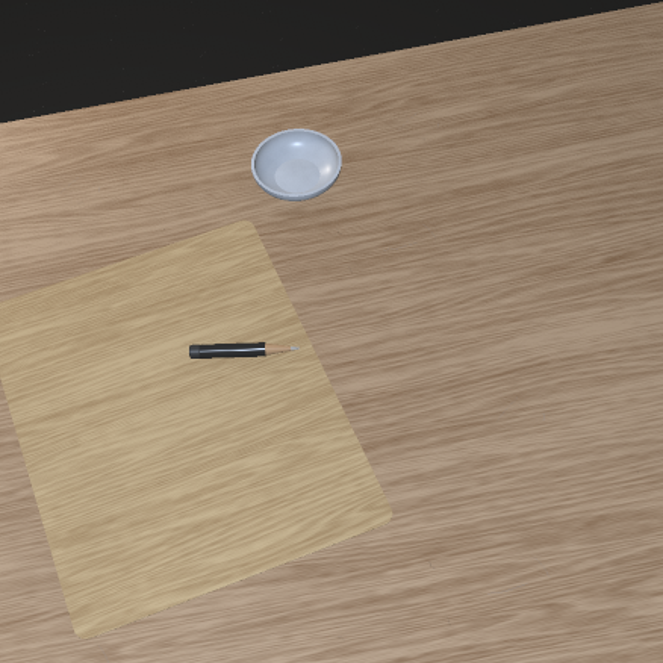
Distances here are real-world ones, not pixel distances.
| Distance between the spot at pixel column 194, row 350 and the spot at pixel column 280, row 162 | 0.239 metres |
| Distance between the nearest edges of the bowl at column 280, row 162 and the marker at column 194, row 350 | 0.159 metres |
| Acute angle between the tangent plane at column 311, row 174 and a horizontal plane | 1 degree |
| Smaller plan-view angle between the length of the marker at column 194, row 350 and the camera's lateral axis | 1 degree |
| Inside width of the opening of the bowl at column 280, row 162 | 0.082 metres |
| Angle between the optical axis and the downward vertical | 34 degrees |
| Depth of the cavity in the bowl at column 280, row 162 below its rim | 0.020 metres |
